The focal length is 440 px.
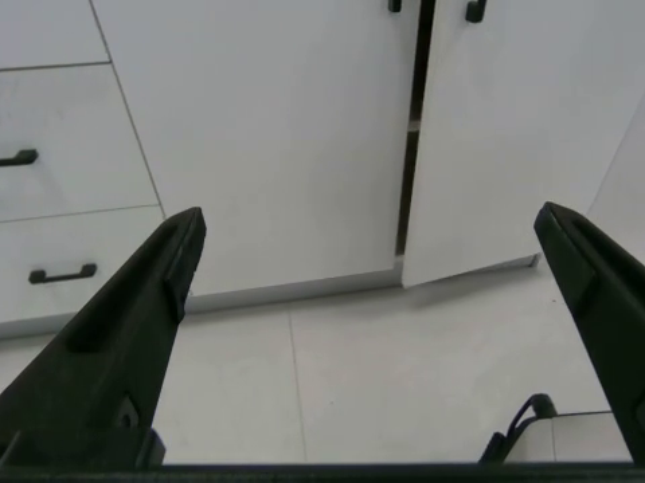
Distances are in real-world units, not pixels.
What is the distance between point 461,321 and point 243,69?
2.066ft

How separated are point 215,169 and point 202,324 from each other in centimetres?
37.4

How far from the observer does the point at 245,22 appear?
0.54 m

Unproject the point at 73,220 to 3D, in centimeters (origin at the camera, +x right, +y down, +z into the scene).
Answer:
(-38.2, -3.2, 69.0)

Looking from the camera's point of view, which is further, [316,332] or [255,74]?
[316,332]

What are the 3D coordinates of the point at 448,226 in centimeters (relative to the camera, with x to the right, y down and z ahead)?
(23.2, -2.8, 79.8)

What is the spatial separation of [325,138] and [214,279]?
33.4cm

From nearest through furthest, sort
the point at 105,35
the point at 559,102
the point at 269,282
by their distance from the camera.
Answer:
the point at 105,35, the point at 559,102, the point at 269,282

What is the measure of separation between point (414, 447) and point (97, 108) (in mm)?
688

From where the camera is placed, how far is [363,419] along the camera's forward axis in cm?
74.5

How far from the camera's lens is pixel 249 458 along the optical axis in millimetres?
705

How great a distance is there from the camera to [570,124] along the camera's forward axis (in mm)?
690

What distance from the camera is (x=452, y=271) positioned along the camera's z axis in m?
0.88

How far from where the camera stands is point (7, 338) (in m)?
0.90

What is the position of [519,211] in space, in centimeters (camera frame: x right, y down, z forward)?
(36.6, -5.6, 79.8)

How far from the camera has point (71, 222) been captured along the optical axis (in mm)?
691

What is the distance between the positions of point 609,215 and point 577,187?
0.47m

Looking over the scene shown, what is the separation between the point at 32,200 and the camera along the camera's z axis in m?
0.66

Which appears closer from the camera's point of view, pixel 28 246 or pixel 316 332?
pixel 28 246

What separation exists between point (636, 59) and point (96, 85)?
764mm

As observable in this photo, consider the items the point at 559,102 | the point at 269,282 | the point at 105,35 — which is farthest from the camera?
the point at 269,282

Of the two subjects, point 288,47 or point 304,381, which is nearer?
point 288,47

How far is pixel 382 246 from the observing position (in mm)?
808
